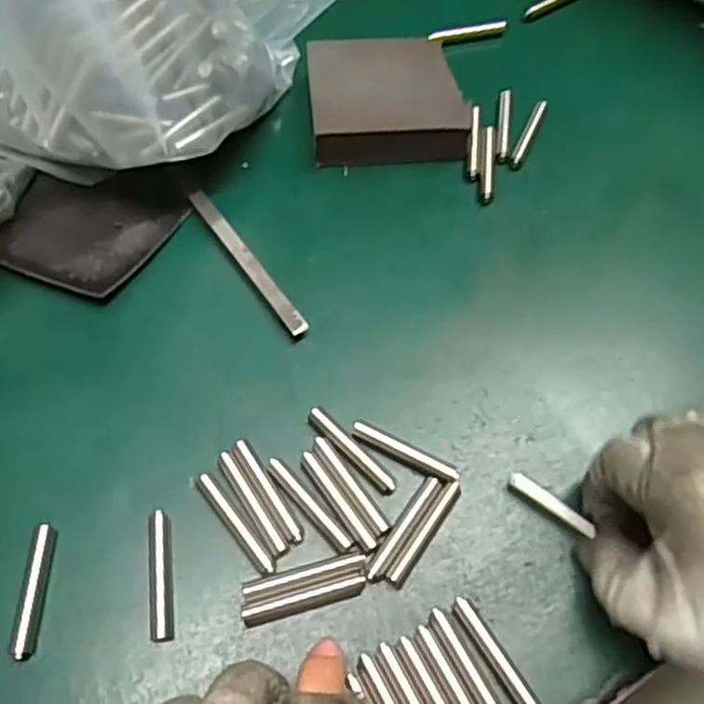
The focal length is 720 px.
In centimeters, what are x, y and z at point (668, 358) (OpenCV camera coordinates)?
(14.7, 0.3, 33.4)

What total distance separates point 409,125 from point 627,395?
0.174 meters

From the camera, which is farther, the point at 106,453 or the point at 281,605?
the point at 106,453

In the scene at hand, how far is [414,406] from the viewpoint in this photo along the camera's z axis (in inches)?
12.56

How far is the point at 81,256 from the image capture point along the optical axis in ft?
1.141

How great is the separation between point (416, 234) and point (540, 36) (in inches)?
6.78

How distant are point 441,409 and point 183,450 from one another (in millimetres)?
114

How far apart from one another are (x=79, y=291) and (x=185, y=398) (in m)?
0.072

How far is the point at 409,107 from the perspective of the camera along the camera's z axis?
14.85 inches

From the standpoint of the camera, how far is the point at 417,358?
1.084 feet

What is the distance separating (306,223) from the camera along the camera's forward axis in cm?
36.6

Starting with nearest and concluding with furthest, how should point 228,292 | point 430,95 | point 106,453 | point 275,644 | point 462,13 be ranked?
point 275,644 < point 106,453 < point 228,292 < point 430,95 < point 462,13

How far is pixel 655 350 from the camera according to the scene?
33.5 centimetres

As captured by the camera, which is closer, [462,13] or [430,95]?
[430,95]

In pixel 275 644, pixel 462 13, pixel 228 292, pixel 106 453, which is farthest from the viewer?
pixel 462 13

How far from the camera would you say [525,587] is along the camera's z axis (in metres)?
0.284

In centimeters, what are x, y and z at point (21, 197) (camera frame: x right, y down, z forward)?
(-16.7, -7.8, 36.3)

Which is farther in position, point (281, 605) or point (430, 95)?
point (430, 95)

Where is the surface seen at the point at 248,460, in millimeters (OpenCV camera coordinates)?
(-43, 45, 300)

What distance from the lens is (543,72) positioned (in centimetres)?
42.4

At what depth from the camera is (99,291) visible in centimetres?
33.5

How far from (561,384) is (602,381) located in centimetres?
1.9

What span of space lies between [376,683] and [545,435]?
0.411 ft
